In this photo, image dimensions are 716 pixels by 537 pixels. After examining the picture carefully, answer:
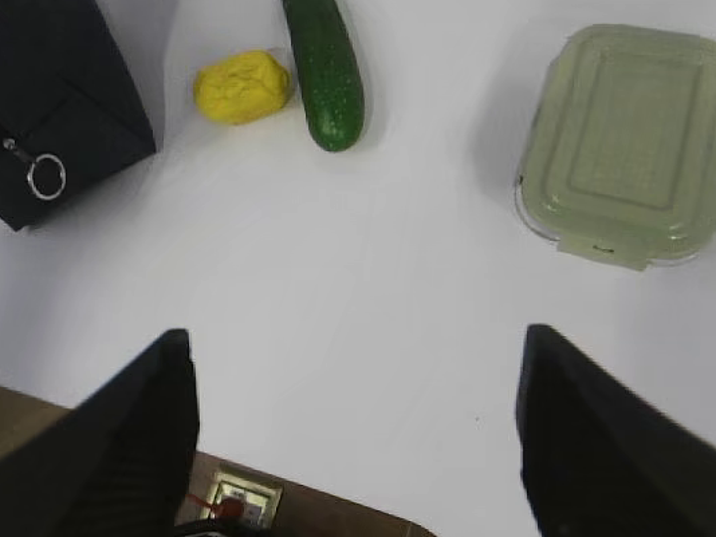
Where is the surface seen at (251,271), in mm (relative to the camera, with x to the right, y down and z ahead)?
(-72, 2, 444)

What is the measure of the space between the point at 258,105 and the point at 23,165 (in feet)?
0.506

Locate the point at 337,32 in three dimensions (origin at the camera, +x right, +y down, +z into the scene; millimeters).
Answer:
(-15, -165, 454)

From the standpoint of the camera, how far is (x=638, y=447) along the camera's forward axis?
81mm

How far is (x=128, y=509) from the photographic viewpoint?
0.089 metres

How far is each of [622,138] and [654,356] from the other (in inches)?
4.90

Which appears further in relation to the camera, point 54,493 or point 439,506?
point 439,506

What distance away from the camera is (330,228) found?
0.443 metres

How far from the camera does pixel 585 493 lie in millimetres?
91

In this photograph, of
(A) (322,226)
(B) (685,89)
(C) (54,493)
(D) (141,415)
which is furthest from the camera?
(A) (322,226)

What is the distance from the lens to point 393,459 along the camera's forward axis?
1.274 feet

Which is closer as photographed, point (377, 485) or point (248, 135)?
point (377, 485)

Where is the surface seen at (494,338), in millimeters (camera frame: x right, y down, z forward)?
(82, 42, 398)

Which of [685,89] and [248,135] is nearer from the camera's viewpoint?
[685,89]

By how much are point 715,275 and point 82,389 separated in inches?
15.74

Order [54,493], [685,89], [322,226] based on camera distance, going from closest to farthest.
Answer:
[54,493]
[685,89]
[322,226]

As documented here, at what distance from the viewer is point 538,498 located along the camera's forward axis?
4.30 inches

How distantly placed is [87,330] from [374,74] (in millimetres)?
270

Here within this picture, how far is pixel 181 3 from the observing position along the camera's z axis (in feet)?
1.756

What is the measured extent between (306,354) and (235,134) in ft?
0.576

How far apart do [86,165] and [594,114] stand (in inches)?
13.16

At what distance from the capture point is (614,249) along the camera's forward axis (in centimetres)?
34.8

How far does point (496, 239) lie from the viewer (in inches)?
16.41
